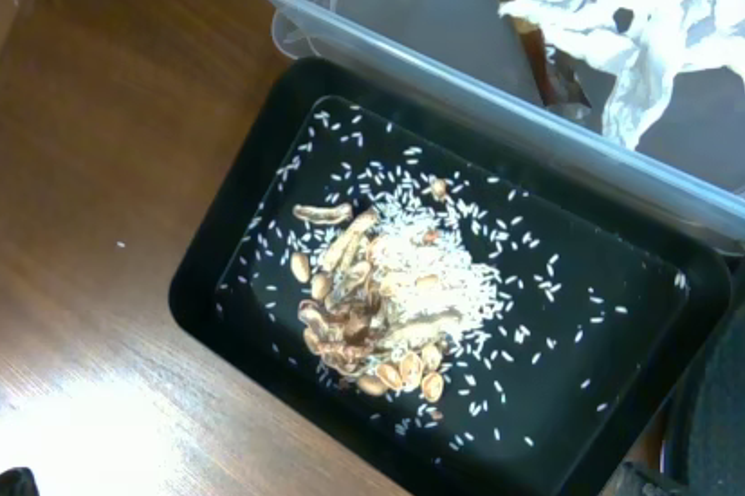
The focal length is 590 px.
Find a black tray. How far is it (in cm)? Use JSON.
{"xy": [513, 486], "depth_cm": 34.0}
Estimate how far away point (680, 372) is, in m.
0.297
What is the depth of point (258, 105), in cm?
40.6
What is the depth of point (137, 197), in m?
0.437
